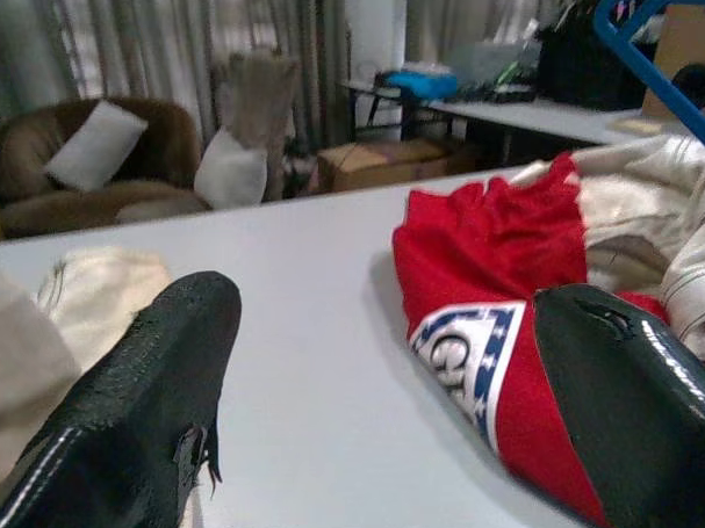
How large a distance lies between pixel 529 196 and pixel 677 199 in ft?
0.51

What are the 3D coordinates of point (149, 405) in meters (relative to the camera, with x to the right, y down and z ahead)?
(-0.027, 0.019, 0.062)

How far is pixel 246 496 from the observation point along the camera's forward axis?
0.27 m

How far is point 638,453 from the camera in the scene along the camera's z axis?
0.07m

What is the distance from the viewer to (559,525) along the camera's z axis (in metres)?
0.25

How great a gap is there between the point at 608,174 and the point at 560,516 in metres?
0.46

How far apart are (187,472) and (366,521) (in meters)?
0.21

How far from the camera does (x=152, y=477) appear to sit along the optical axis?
0.07m

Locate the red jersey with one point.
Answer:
(496,265)

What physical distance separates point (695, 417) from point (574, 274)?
0.40 m

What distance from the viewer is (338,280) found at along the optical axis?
0.51 metres

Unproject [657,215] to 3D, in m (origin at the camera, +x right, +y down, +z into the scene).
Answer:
(0.304, -0.048, 0.471)

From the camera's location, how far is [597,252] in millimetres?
464

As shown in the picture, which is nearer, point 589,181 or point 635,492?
point 635,492

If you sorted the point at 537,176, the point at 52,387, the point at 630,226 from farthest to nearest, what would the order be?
the point at 537,176 > the point at 630,226 > the point at 52,387

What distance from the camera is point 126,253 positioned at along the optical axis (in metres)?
0.47

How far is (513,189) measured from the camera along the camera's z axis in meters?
0.61

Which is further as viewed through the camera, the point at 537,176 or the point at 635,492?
the point at 537,176
